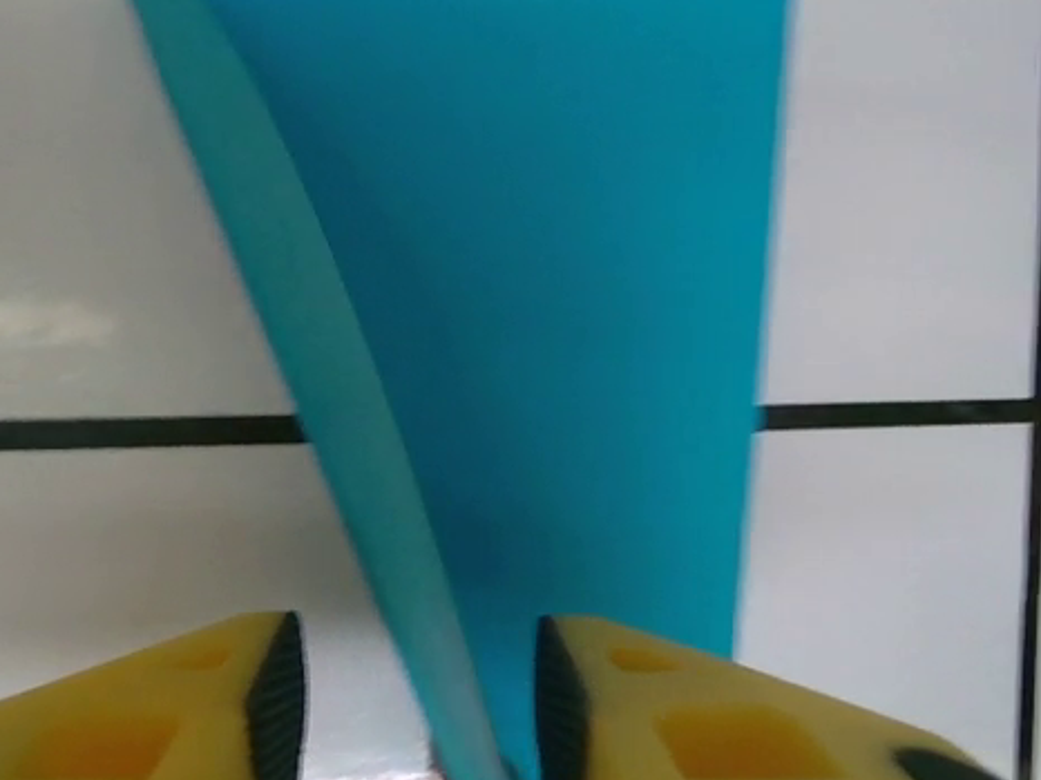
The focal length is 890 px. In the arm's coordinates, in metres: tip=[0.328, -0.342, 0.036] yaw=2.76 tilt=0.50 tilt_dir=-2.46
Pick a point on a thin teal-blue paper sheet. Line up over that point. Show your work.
Thin teal-blue paper sheet: at (532, 137)
Going straight down, the gripper lands at: (369, 579)
Gap right in the image: about 0.022 m
Gap up in the image: about 0.058 m
Image right, in the arm's axes = (cos(yaw), sin(yaw)) = (cos(2.76), sin(2.76)) = (-0.928, 0.372)
Image up, in the arm's axes = (-sin(yaw), cos(yaw)) = (-0.372, -0.928)
Move = gap right * image right + gap up * image up = 0.022 * (-0.928, 0.372) + 0.058 * (-0.372, -0.928) = (-0.042, -0.046) m
Target = tip + move = (0.328, -0.342) + (-0.042, -0.046) = (0.286, -0.388) m
Distance to move = sqrt((-0.042)^2 + (-0.046)^2) = 0.062 m
Already lined up (within 0.02 m)? 0.062 >= 0.02, so no
